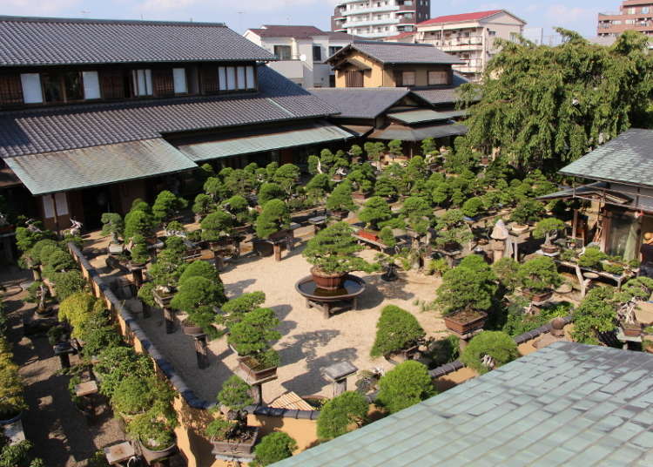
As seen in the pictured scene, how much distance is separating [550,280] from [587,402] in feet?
24.7

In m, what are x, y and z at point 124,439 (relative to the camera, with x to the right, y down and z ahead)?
(-3.28, 3.35, 9.08)

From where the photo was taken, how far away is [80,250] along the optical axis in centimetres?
1602

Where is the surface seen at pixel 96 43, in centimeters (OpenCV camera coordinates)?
(-927, -766, 2248)

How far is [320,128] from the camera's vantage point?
2730 centimetres

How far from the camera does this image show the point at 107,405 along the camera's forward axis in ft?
32.5

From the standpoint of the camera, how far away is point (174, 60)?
23328mm

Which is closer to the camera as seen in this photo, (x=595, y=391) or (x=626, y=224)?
(x=595, y=391)

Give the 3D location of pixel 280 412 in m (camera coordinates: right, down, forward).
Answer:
(-0.64, 2.51, 7.83)

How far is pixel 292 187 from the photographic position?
20.8m

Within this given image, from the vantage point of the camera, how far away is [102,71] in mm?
22031

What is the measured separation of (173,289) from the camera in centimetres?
1220

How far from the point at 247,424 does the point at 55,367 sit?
5.30 metres

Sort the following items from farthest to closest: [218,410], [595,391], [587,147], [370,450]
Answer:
[587,147] > [218,410] > [595,391] > [370,450]

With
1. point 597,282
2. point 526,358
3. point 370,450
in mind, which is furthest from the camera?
point 597,282

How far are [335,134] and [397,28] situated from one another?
184 ft

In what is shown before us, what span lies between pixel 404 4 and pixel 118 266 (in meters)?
70.1

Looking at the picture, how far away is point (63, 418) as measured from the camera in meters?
9.56

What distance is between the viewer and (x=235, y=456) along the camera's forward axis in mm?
7340

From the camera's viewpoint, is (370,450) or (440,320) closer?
(370,450)

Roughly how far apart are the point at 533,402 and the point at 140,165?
1712 centimetres

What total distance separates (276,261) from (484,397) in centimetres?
1161
